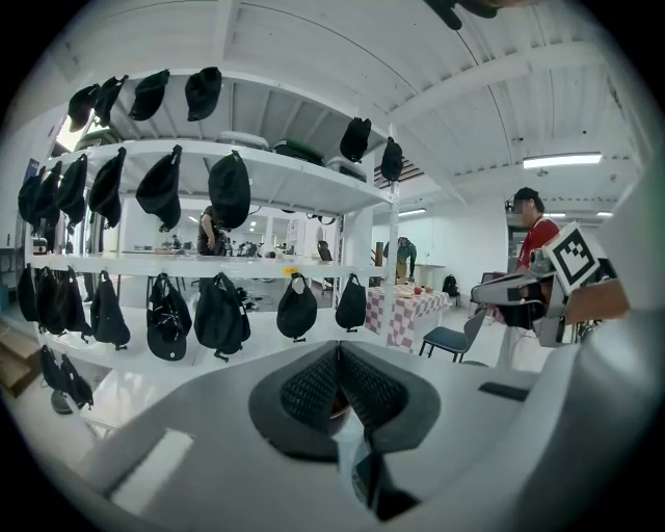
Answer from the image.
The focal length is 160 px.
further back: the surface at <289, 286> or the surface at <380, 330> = surface at <380, 330>
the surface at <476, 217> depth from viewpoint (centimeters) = 295
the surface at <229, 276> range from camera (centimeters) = 46
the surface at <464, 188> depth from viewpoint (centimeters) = 270
